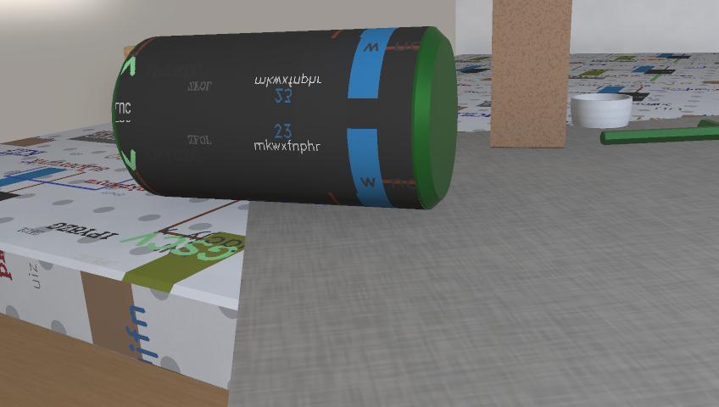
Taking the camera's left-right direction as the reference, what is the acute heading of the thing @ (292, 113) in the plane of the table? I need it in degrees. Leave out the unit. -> 17
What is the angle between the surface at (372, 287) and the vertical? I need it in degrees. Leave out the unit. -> 90
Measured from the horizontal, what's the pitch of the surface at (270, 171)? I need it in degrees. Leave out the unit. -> 63
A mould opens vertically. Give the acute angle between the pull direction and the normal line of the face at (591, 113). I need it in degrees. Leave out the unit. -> 86
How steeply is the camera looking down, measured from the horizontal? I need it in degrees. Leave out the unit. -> 16
